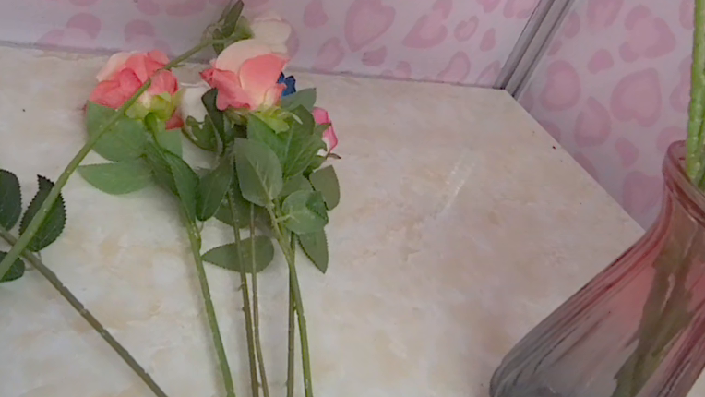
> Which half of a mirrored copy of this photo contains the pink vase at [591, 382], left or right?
left
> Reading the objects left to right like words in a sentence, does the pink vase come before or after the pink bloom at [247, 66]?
after
